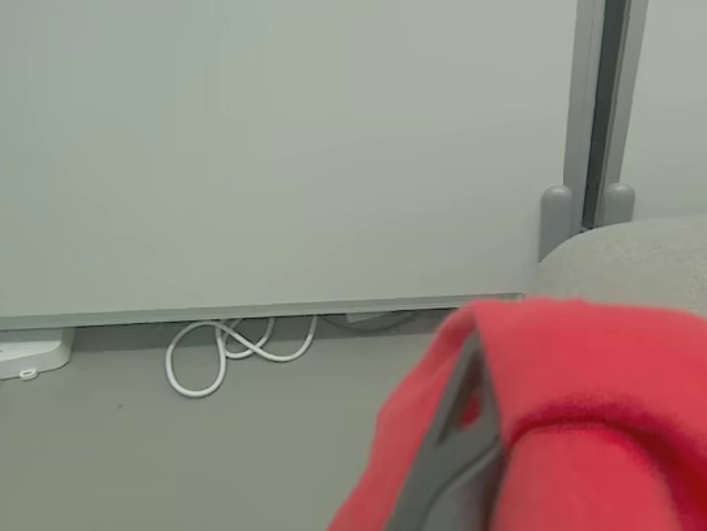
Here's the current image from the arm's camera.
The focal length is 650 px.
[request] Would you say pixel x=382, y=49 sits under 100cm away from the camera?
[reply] yes
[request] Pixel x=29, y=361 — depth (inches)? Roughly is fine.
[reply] 38in
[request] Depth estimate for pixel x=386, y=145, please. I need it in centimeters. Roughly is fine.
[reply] 76cm
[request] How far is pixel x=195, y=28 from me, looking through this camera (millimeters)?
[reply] 716mm
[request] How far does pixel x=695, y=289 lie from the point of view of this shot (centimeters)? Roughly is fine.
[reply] 37cm
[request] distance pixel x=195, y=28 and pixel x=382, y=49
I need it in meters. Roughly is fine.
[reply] 0.19m
